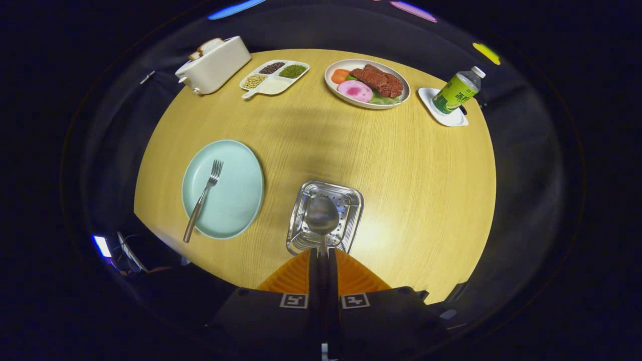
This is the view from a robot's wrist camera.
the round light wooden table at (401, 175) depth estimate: 275 millimetres
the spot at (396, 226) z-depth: 253 millimetres
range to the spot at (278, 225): 273 millimetres
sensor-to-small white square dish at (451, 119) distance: 285 millimetres
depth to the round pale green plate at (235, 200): 279 millimetres
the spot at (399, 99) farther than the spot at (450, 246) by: 52 millimetres
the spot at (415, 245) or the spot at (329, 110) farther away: the spot at (329, 110)
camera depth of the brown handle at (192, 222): 240 millimetres
